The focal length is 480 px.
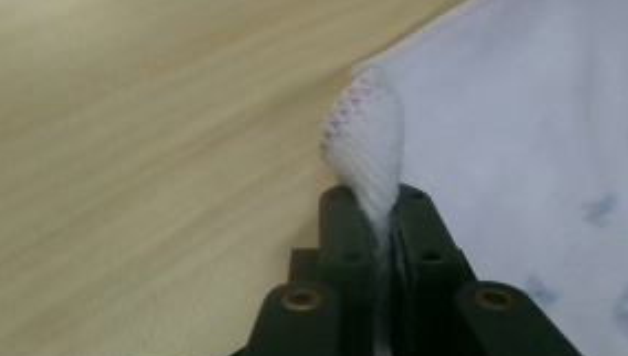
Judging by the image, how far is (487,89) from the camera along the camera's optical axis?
162mm

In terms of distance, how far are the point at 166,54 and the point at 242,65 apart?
0.023 metres

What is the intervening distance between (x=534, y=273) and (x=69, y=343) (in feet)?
0.370

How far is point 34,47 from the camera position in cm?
13.8

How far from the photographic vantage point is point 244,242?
0.122 metres

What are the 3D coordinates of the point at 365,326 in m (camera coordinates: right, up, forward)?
(0.009, -0.024, 0.078)

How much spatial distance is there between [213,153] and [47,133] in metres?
0.042

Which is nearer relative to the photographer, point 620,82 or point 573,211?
point 573,211

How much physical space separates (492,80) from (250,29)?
83 millimetres

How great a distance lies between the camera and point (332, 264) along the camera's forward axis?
78 millimetres

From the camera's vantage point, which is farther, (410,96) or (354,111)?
(410,96)

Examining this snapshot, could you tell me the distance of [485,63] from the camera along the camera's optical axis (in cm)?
16.6

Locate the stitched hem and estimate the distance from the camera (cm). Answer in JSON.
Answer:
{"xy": [365, 142], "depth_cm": 11.3}

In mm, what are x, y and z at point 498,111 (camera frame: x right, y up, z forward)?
(61, 22, 158)

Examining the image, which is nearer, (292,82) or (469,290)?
(469,290)

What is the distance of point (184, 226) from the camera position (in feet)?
0.397

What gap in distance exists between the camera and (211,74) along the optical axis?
14.8cm

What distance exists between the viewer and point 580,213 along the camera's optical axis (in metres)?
0.141
